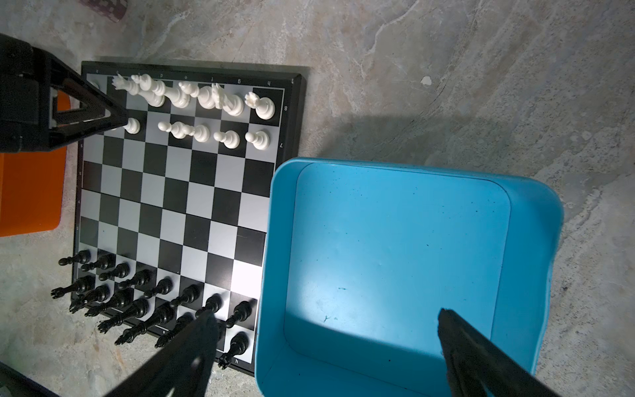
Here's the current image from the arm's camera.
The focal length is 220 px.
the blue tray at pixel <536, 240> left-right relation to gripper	right
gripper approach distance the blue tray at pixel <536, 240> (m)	0.05
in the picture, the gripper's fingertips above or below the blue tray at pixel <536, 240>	below
